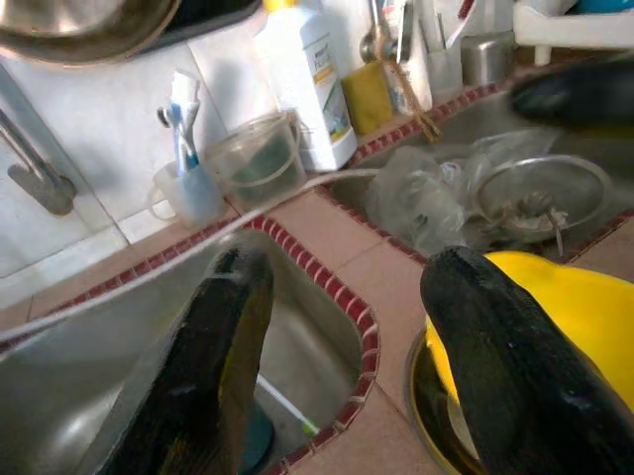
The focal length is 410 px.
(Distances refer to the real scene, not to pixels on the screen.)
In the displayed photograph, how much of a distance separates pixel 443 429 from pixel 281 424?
0.887ft

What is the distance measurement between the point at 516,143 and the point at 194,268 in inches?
20.55

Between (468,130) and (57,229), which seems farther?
(468,130)

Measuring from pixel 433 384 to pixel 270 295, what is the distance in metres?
0.18

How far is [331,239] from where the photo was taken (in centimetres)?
42.7

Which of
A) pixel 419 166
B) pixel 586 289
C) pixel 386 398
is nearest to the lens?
pixel 586 289

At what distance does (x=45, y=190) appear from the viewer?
0.42 meters

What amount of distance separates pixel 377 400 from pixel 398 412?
0.02 meters

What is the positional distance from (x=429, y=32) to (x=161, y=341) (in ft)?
2.08

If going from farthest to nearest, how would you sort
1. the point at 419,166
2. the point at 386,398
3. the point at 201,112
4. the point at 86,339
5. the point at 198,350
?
1. the point at 419,166
2. the point at 201,112
3. the point at 86,339
4. the point at 386,398
5. the point at 198,350

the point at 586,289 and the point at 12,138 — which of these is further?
the point at 12,138

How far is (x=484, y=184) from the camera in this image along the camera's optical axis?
0.61m

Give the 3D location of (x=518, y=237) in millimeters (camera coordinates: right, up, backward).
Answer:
(281, -2, -553)

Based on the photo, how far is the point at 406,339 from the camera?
0.30m

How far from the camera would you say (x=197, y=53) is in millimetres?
506

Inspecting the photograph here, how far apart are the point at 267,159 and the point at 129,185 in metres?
0.20

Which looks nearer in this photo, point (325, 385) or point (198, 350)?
point (198, 350)

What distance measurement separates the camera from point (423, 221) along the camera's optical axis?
0.56 metres

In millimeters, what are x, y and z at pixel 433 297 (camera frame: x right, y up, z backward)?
(30, -16, -102)

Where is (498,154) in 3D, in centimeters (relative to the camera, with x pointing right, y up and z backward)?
(28.5, 13.0, -62.4)

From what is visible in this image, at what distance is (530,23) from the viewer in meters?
0.59

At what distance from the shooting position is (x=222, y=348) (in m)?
0.06

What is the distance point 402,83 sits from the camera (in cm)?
60.5
